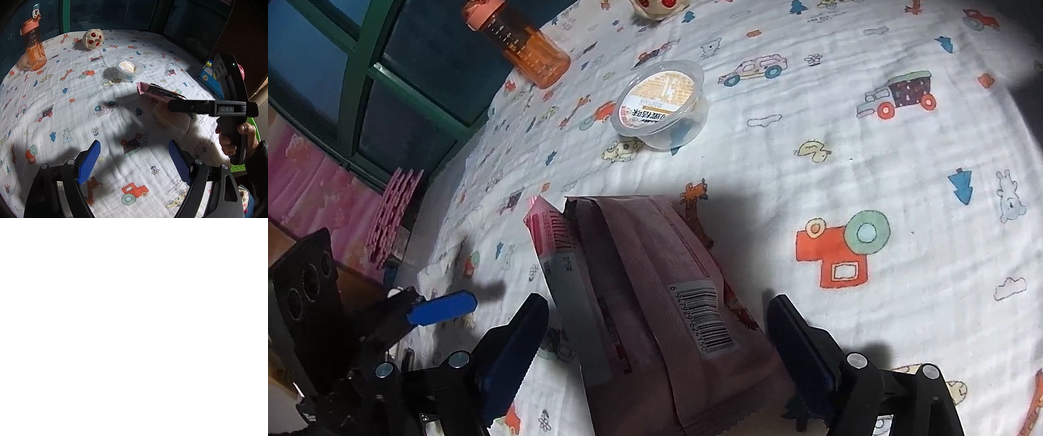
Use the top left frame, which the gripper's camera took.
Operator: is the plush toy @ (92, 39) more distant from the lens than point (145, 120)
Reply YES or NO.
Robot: YES
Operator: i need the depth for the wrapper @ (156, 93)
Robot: 16.3 cm
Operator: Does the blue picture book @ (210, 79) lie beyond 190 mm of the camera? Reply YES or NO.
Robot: YES
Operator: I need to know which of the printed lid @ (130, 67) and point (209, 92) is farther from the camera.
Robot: Point (209, 92)
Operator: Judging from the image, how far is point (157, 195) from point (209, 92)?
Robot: 36.9 cm
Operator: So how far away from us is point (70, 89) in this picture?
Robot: 20.6 cm
